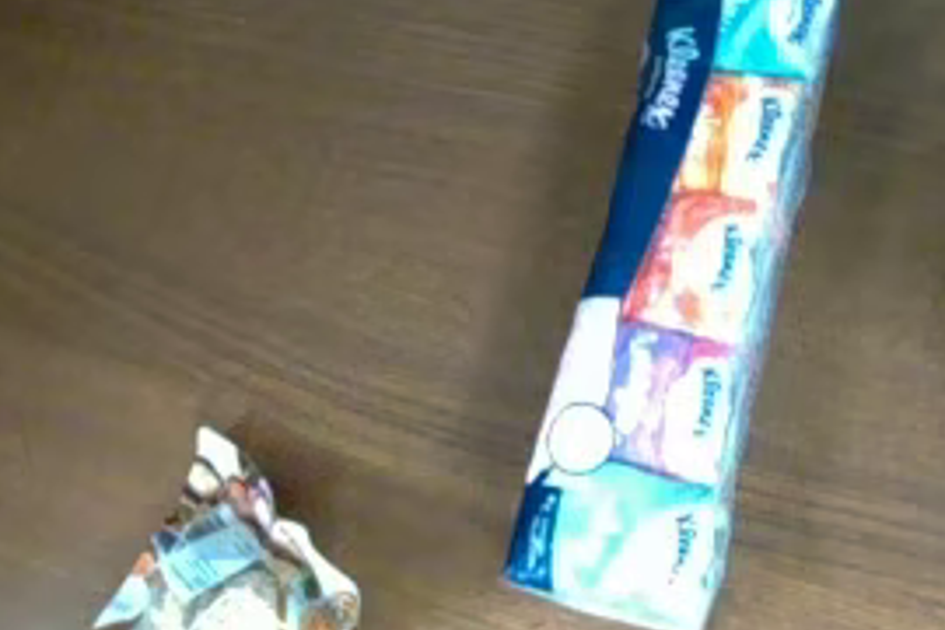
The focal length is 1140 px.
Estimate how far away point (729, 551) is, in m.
0.456
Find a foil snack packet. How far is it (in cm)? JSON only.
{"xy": [232, 614], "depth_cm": 44.3}
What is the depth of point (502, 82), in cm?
54.3
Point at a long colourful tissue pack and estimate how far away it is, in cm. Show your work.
Pixel: (628, 484)
Endpoints: (596, 262), (770, 304)
Apparent size = √((770 − 596)² + (304 − 262)²) = 179 px
Actual size ≈ 6.7 cm
Distance = focal length × actual size / apparent size = 1140 × 6.7 / 179 = 42.7 cm
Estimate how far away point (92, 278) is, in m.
0.564
